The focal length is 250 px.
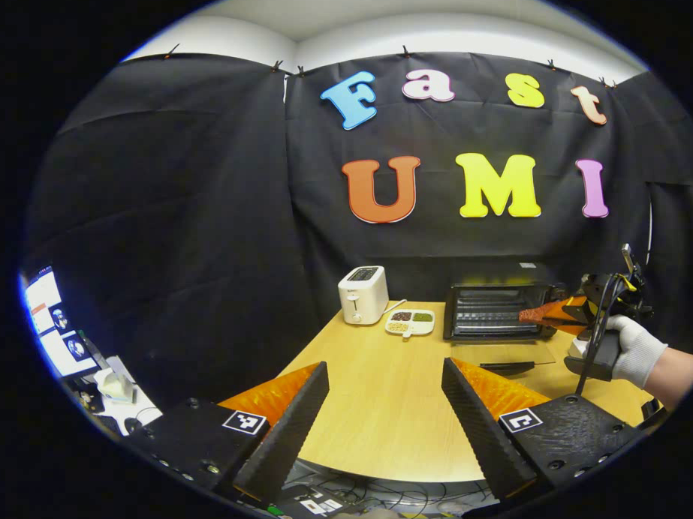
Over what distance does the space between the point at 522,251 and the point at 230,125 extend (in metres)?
1.222

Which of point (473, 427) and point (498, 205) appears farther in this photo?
point (498, 205)

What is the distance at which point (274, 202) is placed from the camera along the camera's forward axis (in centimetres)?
88.4

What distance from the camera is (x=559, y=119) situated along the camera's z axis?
51.6 centimetres

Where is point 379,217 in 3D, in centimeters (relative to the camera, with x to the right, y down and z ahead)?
(12.5, -18.7, 90.9)

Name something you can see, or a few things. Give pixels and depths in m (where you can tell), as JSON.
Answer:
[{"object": "white toaster", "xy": [363, 294], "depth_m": 0.696}, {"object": "meat", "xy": [534, 315]}, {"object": "black electric oven", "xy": [498, 309], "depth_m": 0.598}, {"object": "divided dish", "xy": [411, 321], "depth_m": 0.695}]

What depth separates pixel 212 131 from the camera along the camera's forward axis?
625mm

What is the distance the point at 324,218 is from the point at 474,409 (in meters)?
0.936

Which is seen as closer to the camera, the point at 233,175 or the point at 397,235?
the point at 233,175

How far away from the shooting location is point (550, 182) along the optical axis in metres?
0.630

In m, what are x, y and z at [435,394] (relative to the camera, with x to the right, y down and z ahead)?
(0.170, 0.318, 0.393)

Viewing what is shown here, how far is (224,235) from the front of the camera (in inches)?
29.42

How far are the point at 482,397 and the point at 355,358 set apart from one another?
54.0cm

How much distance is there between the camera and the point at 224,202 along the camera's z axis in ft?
2.394

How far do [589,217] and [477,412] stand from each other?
105.7 centimetres

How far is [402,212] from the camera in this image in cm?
87.6

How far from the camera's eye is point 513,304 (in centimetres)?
60.2

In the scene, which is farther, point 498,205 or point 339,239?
point 339,239
